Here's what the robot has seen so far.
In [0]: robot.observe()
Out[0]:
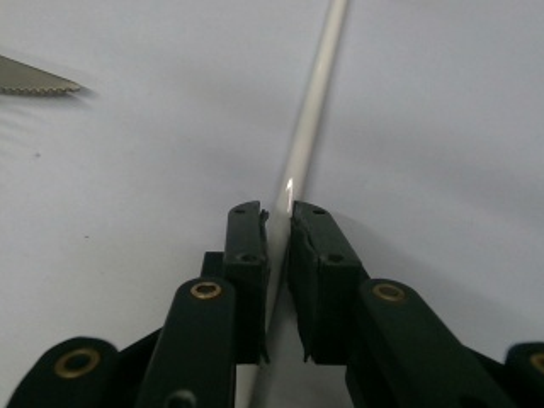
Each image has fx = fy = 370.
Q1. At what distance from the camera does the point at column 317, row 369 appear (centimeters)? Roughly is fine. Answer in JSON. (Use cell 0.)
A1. {"result_cm": 9}

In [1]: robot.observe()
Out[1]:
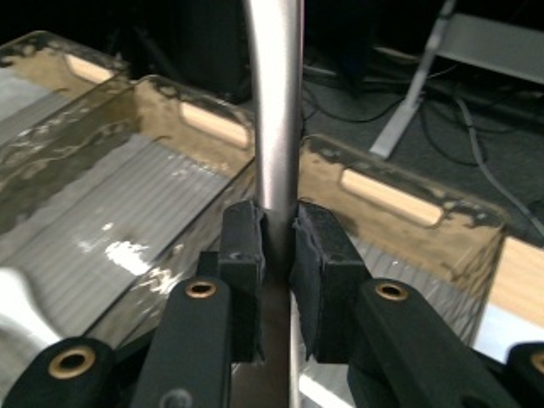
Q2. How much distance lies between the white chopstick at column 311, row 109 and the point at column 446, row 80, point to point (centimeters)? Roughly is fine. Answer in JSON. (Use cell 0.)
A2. {"result_cm": 5}

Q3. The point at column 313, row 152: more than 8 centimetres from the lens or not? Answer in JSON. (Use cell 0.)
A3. {"result": true}

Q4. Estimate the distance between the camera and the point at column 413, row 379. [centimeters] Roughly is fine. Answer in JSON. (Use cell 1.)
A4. {"result_cm": 5}

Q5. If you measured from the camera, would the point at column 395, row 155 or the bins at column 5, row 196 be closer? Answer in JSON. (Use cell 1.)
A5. {"result": "bins at column 5, row 196"}

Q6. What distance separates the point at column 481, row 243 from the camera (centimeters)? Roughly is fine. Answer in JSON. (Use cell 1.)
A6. {"result_cm": 28}

